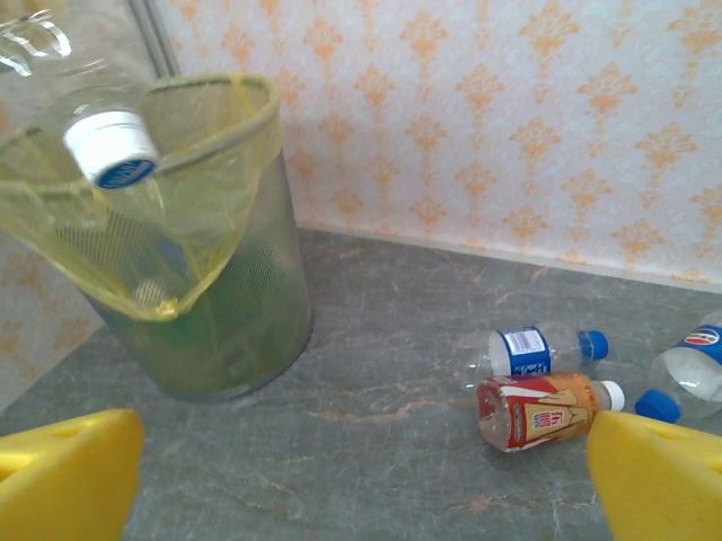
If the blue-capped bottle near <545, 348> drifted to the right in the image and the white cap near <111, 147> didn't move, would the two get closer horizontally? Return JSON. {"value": "no"}
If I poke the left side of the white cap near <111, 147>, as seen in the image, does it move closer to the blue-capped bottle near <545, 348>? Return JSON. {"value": "yes"}
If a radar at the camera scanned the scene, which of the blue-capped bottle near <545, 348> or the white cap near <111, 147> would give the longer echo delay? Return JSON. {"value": "the blue-capped bottle"}
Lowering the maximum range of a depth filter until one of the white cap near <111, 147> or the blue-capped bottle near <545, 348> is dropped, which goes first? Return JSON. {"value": "the blue-capped bottle"}
